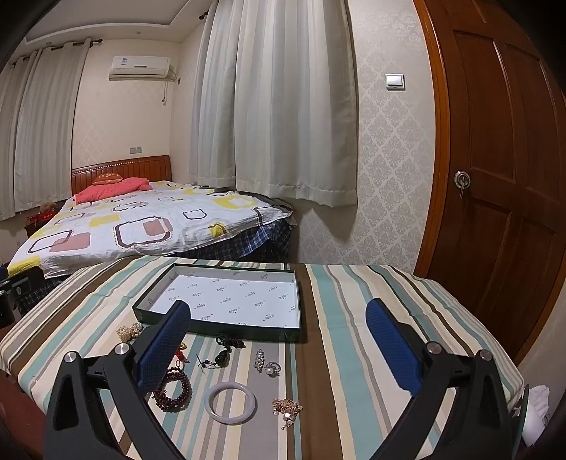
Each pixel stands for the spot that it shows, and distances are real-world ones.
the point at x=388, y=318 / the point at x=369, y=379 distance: 272 millimeters
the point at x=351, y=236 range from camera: 1029 millimeters
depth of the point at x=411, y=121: 666 millimeters
